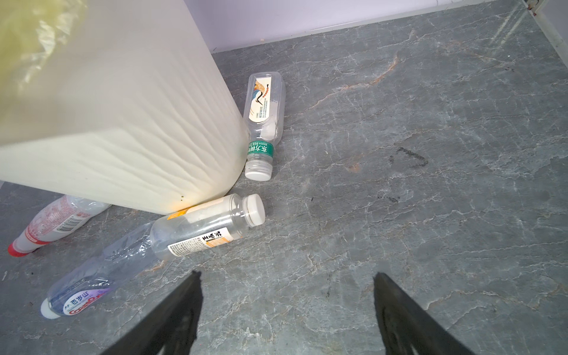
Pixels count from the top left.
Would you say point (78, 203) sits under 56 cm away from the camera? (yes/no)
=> yes
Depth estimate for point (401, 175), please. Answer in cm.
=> 28.0
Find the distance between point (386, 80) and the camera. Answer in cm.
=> 34.7
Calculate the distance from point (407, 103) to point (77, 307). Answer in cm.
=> 55.0
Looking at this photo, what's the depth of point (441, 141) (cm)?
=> 28.7
